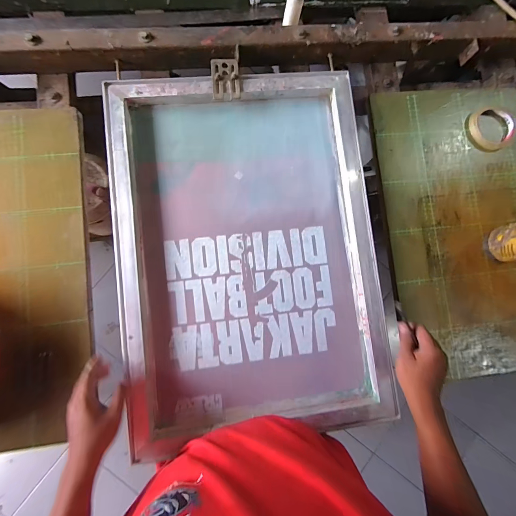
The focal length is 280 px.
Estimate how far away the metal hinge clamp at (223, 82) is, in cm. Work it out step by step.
Edges: (225, 59), (226, 100)
Real size ≈ 7.8 cm
Size in the image = sqrt((226 - 225)^2 + (100 - 59)^2) = 41 px
Distance = focal length * real size / size in the image = 280 * 7.8 / 41 = 53.3 cm
